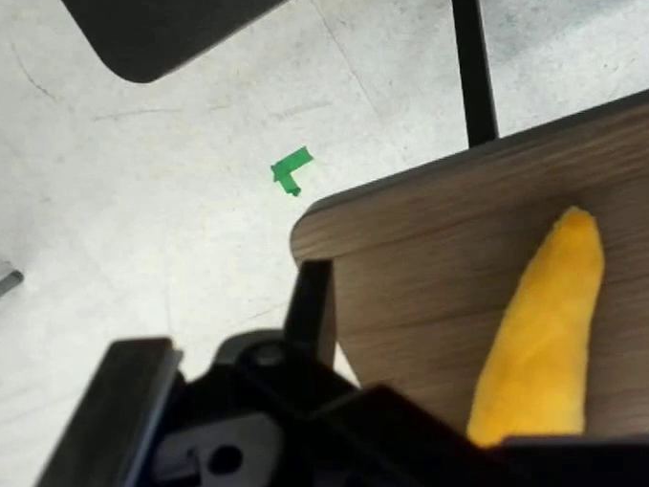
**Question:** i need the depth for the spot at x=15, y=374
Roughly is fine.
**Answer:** 155cm

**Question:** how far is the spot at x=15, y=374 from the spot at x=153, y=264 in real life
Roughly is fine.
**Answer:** 48cm

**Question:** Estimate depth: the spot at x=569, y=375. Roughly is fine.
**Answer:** 23cm

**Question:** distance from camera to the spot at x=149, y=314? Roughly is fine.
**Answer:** 134cm

